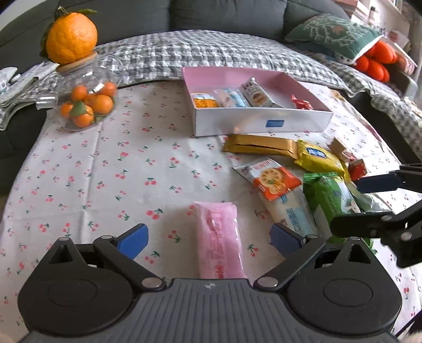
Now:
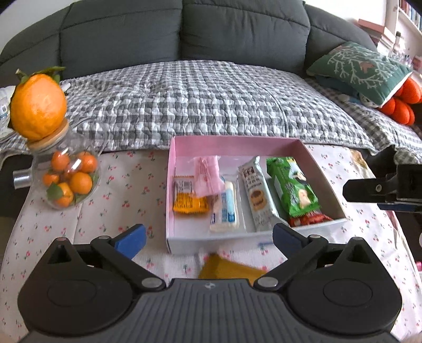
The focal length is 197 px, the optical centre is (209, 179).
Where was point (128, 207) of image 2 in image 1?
[149, 116]
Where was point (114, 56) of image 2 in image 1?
[110, 30]
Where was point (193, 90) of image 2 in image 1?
[193, 42]
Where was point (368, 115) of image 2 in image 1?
[343, 67]
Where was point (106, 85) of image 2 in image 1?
[110, 48]
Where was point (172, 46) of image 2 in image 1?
[164, 19]
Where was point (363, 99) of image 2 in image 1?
[338, 57]
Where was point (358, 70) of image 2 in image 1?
[331, 32]
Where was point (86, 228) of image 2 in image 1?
[108, 135]
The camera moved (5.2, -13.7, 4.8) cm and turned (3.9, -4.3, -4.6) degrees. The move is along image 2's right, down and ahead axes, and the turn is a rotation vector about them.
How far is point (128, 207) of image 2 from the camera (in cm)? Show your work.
Same point in image 1: (149, 116)
Lens distortion: too large to triangulate
Depth: about 28.1 cm
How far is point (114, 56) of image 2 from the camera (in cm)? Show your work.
Same point in image 1: (110, 30)
Lens distortion: too large to triangulate
Depth: about 61.0 cm
